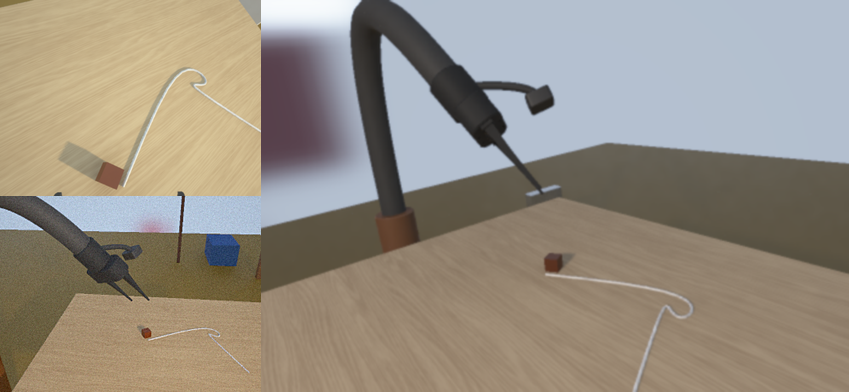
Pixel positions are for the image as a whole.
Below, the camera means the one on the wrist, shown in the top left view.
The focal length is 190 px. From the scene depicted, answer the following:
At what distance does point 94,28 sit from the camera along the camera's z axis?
295 mm

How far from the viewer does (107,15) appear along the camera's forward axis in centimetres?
31.2

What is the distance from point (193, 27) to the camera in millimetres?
374

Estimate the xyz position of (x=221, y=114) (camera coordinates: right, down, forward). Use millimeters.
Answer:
(158, 29, 328)

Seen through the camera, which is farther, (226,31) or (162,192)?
(226,31)

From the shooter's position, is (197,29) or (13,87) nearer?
(13,87)

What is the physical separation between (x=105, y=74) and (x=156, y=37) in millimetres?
122

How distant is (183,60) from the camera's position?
0.337 m

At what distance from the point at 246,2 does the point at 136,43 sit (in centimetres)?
114.3

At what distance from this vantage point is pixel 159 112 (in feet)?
0.944

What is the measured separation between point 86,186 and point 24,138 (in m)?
0.088

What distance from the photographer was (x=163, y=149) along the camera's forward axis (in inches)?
10.67

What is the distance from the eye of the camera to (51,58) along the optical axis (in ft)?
0.844

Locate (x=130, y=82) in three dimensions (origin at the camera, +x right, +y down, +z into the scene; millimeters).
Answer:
(0, -23, 287)

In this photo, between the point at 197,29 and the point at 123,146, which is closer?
the point at 123,146

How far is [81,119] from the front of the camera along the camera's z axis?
0.806 feet

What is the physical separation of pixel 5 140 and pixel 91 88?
0.370 feet

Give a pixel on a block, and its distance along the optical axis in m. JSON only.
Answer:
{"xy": [110, 175], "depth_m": 0.215}
